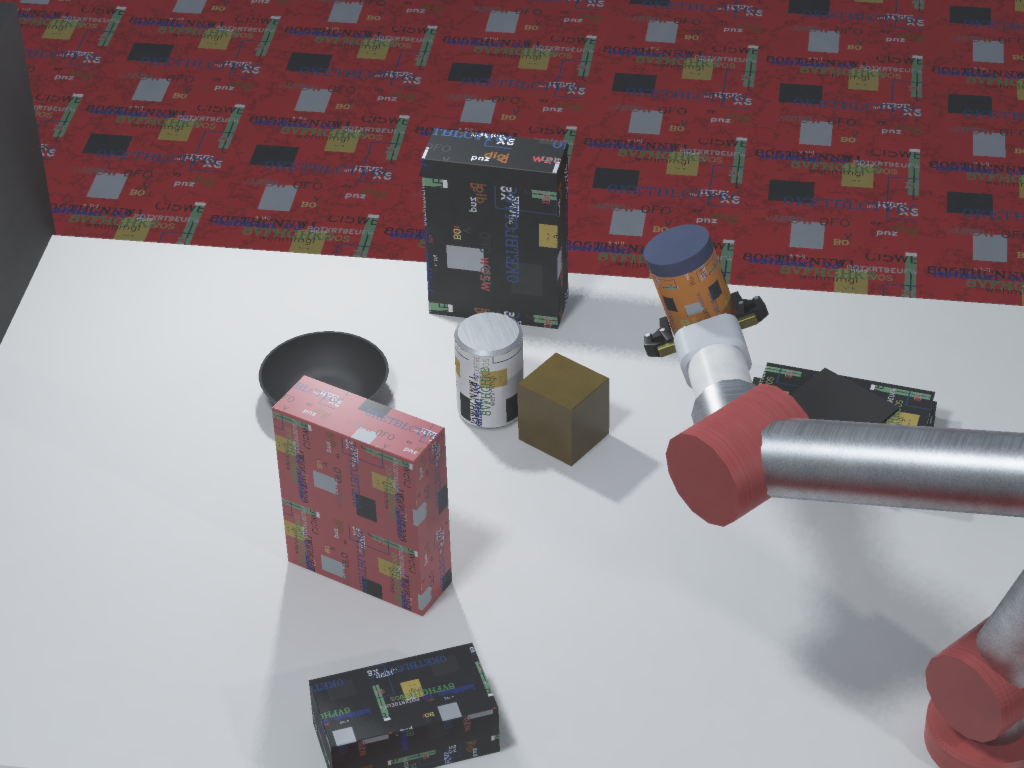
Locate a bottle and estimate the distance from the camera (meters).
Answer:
(688, 276), 2.326 meters

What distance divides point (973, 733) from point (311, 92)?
256.9cm

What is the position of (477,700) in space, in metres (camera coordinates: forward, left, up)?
(2.304, 0.032, -0.296)

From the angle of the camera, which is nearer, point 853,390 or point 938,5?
point 853,390

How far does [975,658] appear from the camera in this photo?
2.224 metres

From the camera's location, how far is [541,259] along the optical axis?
9.061ft

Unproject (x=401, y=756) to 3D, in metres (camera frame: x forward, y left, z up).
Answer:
(2.300, 0.103, -0.348)

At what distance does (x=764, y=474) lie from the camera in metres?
2.128

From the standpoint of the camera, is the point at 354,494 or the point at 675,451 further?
the point at 354,494

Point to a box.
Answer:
(563, 408)

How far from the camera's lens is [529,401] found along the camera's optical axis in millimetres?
2629

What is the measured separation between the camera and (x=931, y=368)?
2.758 metres

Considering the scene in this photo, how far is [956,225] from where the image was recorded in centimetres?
419.8

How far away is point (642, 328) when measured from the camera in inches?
111.07

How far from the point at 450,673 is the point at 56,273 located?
0.863 m

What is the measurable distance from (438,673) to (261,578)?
27.8 cm

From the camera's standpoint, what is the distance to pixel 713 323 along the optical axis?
231.3 centimetres

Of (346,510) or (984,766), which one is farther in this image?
(346,510)

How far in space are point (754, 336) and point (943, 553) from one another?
1.295 ft
